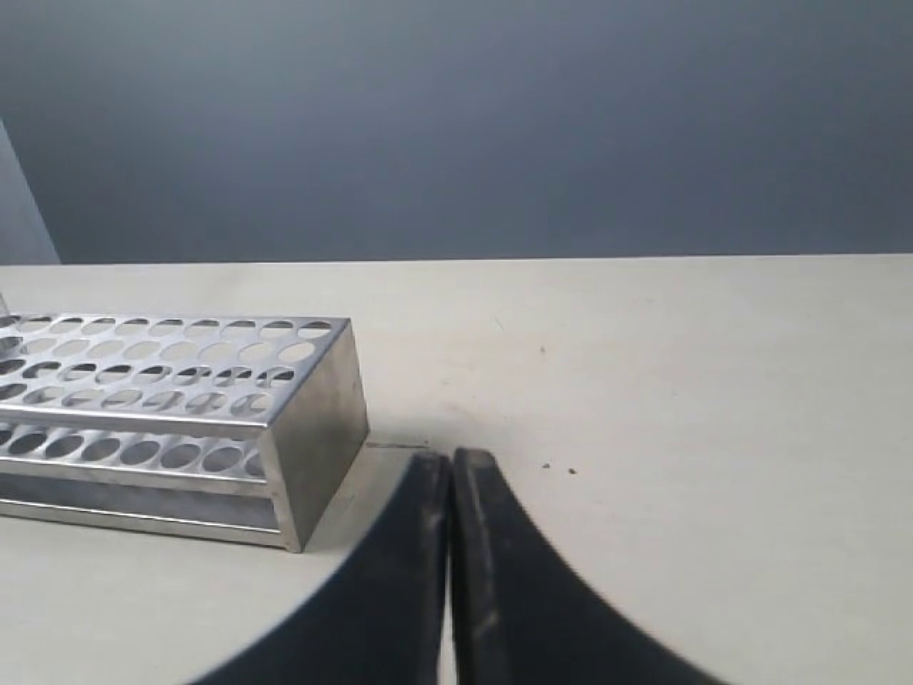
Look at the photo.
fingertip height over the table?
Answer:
The tool tip's height over the table is 19.8 cm.
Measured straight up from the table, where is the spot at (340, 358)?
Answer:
Relative to the table, the height of the spot at (340, 358) is 7.3 cm.
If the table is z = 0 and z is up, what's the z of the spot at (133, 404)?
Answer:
Relative to the table, the height of the spot at (133, 404) is 8.2 cm.
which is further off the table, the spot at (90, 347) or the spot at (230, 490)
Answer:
The one that's higher is the spot at (90, 347).
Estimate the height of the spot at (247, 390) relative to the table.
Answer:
Relative to the table, the height of the spot at (247, 390) is 8.4 cm.
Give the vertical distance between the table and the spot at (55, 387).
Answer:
Measured up from the table, the spot at (55, 387) is at 8.1 cm.
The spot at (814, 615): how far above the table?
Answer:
Measured up from the table, the spot at (814, 615) is at 0.0 cm.
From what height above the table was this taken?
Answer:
The camera is 28.1 cm above the table.
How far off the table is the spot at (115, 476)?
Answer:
The spot at (115, 476) is 4.8 cm above the table.
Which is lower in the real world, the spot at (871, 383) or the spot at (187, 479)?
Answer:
Of the spot at (871, 383) and the spot at (187, 479), the spot at (871, 383) is lower.
